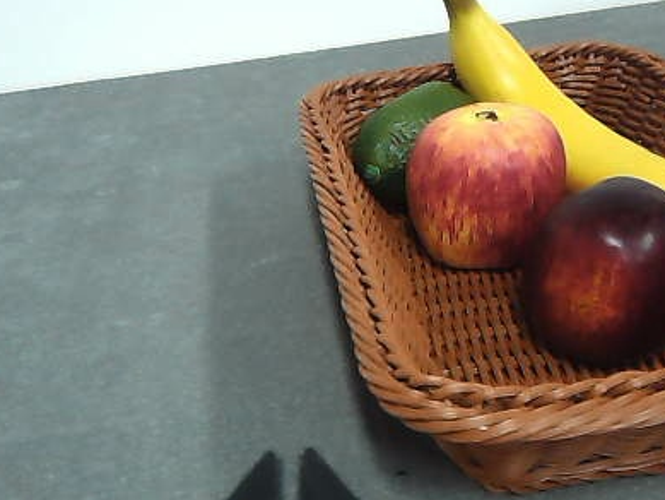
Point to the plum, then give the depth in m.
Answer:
(612,269), 0.270 m

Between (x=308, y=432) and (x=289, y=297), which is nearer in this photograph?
(x=308, y=432)

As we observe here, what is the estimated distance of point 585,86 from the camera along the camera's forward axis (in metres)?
0.459

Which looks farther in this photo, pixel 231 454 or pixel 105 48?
pixel 105 48

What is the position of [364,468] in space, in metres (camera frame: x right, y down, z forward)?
(0.012, 0.078, 0.276)

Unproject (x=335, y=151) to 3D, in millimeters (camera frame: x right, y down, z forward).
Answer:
(1, -46, 369)

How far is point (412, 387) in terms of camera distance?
22.1 cm

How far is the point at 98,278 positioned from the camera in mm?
405

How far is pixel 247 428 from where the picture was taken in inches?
11.73

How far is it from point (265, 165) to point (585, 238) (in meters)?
0.277

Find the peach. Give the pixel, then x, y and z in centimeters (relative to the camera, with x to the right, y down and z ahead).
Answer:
(484, 184), at (6.3, -2.7, 32.6)

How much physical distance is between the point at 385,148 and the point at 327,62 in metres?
0.325

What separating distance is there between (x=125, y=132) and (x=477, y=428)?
451 mm

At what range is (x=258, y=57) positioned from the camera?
720 mm

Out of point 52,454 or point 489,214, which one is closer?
point 52,454

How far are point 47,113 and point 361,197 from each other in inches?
15.31

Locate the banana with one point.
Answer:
(553, 107)

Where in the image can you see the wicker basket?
[416,339]

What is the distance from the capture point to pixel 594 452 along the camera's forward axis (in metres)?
0.238

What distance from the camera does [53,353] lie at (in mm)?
350

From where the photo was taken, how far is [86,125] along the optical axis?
61.2 centimetres
